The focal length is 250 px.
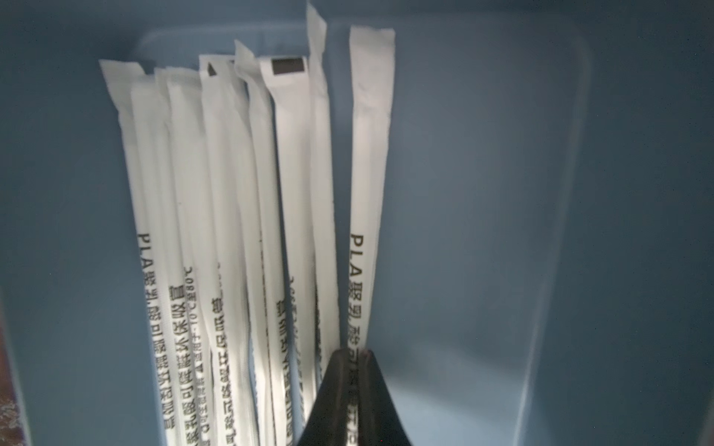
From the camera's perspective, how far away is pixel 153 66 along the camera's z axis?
0.308ft

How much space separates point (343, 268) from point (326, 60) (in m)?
0.069

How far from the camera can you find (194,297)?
10.5 cm

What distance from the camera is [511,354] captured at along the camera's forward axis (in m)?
0.094

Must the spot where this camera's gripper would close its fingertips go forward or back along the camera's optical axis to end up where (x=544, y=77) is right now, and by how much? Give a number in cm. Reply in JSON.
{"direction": "back", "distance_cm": 1.7}

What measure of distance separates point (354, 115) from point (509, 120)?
50 millimetres

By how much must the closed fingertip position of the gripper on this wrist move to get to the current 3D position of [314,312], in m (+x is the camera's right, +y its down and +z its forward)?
(-0.016, -0.016, 0.006)

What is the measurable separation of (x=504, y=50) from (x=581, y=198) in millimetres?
51

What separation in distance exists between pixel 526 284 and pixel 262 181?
0.102m

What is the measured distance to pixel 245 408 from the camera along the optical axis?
0.366 feet

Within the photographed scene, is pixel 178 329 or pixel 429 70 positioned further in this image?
pixel 178 329

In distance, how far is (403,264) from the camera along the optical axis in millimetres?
95

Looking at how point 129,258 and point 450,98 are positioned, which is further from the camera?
point 129,258

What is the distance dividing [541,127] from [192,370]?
16.6 centimetres

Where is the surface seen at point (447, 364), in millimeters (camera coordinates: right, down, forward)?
(38, 54, 99)

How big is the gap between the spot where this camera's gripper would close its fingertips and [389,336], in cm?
1.7

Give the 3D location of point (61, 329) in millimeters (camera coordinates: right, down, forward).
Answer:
(-116, 41, 99)

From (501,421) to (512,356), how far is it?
27 mm

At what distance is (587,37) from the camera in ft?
0.245

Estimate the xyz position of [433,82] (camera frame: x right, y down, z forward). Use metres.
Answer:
(0.027, -0.042, 0.083)

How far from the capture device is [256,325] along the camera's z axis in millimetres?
104

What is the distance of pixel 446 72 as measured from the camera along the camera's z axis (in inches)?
3.22

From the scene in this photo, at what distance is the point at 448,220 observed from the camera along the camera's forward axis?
0.090 metres

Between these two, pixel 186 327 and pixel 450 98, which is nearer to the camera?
pixel 450 98

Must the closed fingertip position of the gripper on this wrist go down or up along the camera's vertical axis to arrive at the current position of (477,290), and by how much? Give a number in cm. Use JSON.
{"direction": "up", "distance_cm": 2.6}
